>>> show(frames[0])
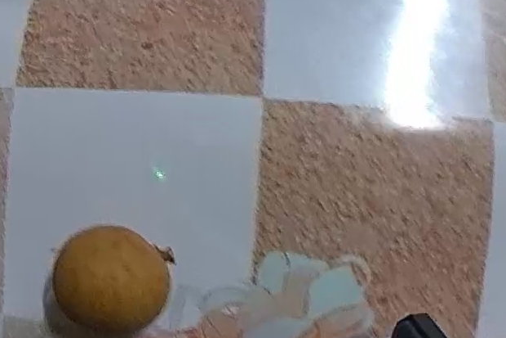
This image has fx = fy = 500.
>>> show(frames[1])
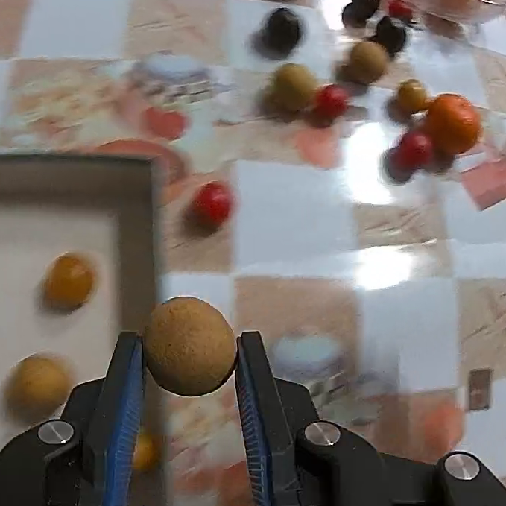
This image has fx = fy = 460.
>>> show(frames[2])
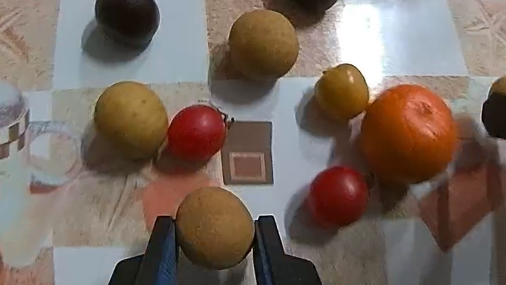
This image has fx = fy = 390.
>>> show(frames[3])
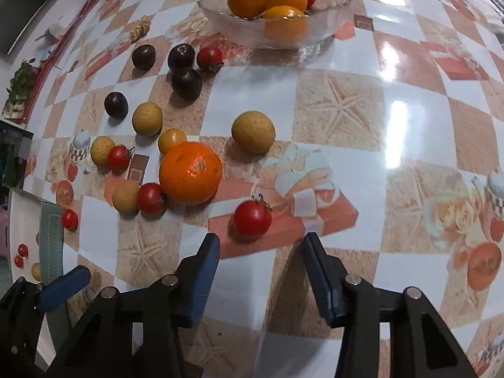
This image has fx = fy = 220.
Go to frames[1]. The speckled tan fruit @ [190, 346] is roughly 2 cm across.
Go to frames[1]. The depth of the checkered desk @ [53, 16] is 27 cm.
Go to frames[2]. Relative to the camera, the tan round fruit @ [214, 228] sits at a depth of 11 cm.
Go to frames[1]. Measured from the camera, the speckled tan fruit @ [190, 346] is 11 cm away.
